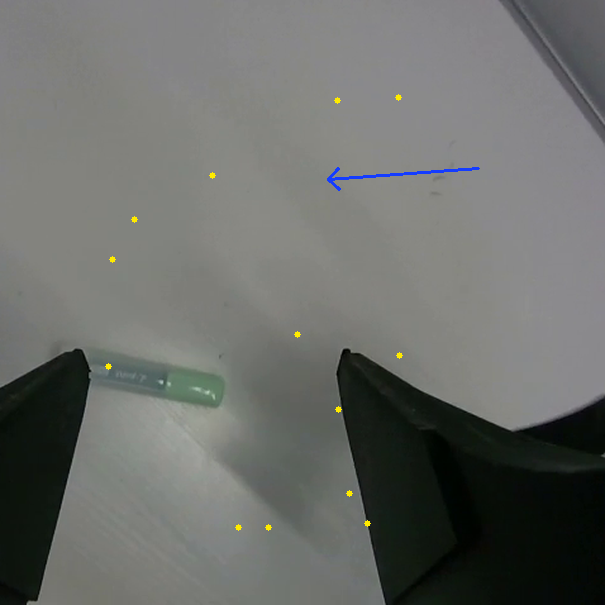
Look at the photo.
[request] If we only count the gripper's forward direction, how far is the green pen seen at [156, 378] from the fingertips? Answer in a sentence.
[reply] To be level with the green pen seen at [156, 378], the gripper must still advance 10.3 cm.
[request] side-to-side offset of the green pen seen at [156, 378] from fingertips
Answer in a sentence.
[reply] The side-to-side move that centers the gripper on the green pen seen at [156, 378] is 4.7 cm left.
